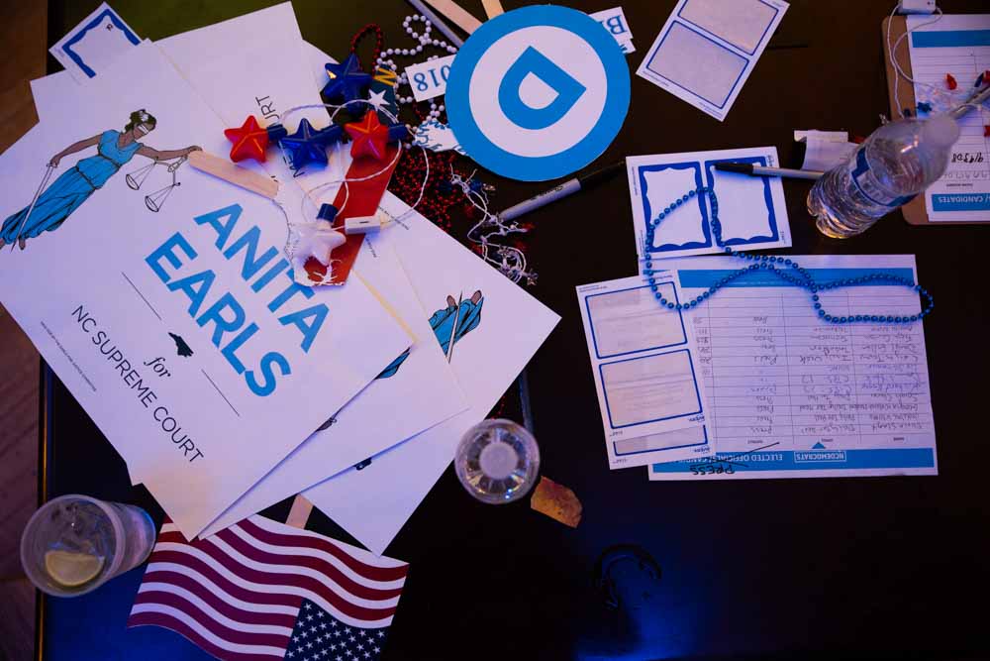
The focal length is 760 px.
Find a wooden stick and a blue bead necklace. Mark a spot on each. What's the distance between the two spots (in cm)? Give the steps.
Wooden stick: pixel (234, 173), depth: about 73.0 cm
Blue bead necklace: pixel (773, 268), depth: about 72.5 cm
Gap across the image: about 52.7 cm
Depth gap = 73.0 - 72.5 = 0.5 cm
Distance = sqrt(gap across the image^2 + depth gap^2) = sqrt(52.7^2 + 0.5^2) = 52.7 cm
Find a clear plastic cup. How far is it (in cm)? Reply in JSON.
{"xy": [83, 543], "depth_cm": 66.9}
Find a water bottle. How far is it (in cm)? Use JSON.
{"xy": [883, 174], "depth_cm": 69.5}
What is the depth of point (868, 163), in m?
0.686
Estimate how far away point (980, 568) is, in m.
0.698
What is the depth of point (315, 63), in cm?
74.1
